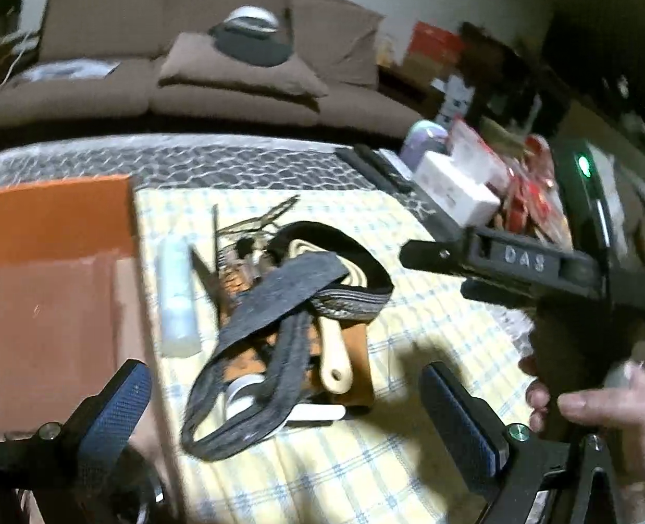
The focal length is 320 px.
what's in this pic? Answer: A table in a living room holds a pile of tools and a dark strap on a checked cloth, with black gripper jaws in the foreground, a hand at the right and a brown sofa behind.
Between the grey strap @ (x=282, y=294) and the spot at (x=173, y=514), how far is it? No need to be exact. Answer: 19 centimetres
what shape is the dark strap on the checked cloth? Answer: It's a long flat band bent into loops.
